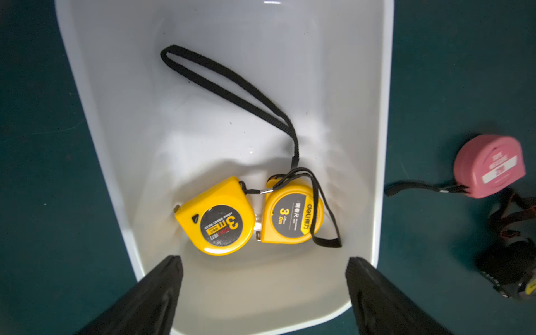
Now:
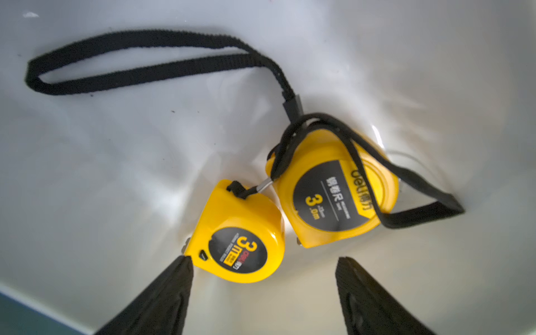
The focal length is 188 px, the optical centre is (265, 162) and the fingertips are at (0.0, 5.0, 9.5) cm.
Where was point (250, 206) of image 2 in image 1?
[247, 199]
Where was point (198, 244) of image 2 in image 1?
[197, 209]
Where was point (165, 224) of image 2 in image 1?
[169, 185]
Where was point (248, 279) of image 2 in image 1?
[212, 251]
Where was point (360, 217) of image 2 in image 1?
[300, 232]
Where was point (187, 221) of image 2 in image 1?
[182, 191]
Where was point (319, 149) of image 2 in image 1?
[300, 186]
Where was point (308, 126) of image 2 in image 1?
[302, 173]
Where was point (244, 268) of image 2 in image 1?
[217, 240]
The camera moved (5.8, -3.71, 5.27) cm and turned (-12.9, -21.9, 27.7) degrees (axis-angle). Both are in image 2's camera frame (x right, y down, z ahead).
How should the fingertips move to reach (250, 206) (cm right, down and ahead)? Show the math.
Same point in image 1: (247, 199)
Lens distortion: small
Without the rotation = (247, 199) rotated by (12.9, 21.9, -27.7) degrees = (327, 145)
Parallax in x = 327 − 250 = 77 px
Pixels from centre = 327 − 265 = 62 px
Depth = (focal length × move right − pixels from centre × move ahead) / parallax = (188 × 5.8 − 62 × 5.27) / 77 = (1090.4 − 326.74) / 77 = 763.66 / 77 = 9.9 cm
Right of the camera = (x − centre x) × depth / focal length = (250 − 265) × 9.9 / 188 = -0.8 cm
Down from the camera = (y − centre y) × depth / focal length = (206 − 162) × 9.9 / 188 = 2.3 cm
From the fingertips = (right, down, depth) − fingertips = (-0.8, 2.3, 9.9) − (0.0, 5.0, 9.5) = (-0.8, -2.7, 0.4) cm
If I closed now, would that point be between the fingertips? no
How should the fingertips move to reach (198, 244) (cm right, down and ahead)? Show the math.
Same point in image 1: (197, 209)
Lens distortion: small
Without the rotation = (197, 209) rotated by (12.9, 21.9, -27.7) degrees = (288, 173)
Parallax in x = 288 − 198 = 90 px
Pixels from centre = 288 − 265 = 23 px
Depth = (focal length × move right − pixels from centre × move ahead) / parallax = (188 × 5.8 − 23 × 5.27) / 90 = (1090.4 − 121.21) / 90 = 969.19 / 90 = 10.8 cm
Right of the camera ≈ -3.9 cm
Down from the camera ≈ 4.5 cm
From the fingertips = (right, down, depth) − fingertips = (-3.9, 4.5, 10.8) − (0.0, 5.0, 9.5) = (-3.9, -0.5, 1.3) cm
If I closed now, would that point be between the fingertips? maybe
